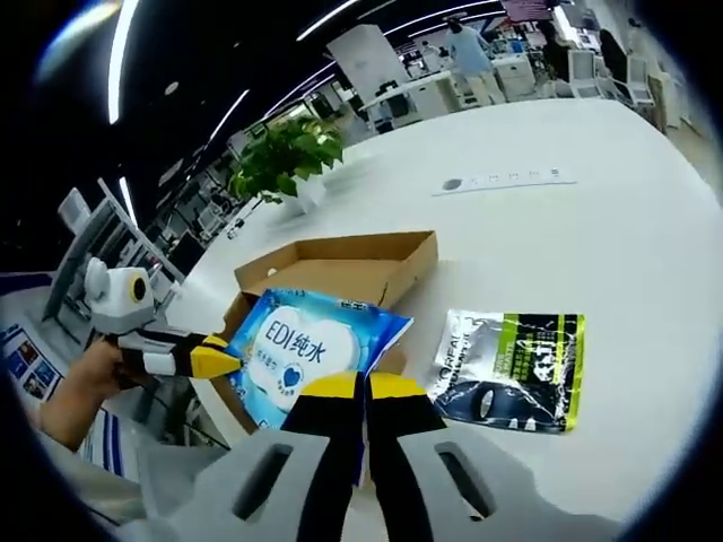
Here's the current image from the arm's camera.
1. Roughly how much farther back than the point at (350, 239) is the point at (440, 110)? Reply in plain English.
78.8 inches farther.
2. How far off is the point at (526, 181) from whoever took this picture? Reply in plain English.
Somewhere near 12.9 inches.
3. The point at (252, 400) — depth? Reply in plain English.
6.3 inches from the camera.
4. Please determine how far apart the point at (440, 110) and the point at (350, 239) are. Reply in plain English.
Somewhere around 115.5 inches.
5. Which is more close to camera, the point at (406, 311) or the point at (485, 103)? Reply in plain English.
The point at (406, 311), by the look of it.
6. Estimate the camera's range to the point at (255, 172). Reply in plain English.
22.2 inches from the camera.
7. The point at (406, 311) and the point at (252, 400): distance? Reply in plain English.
~8.2 inches
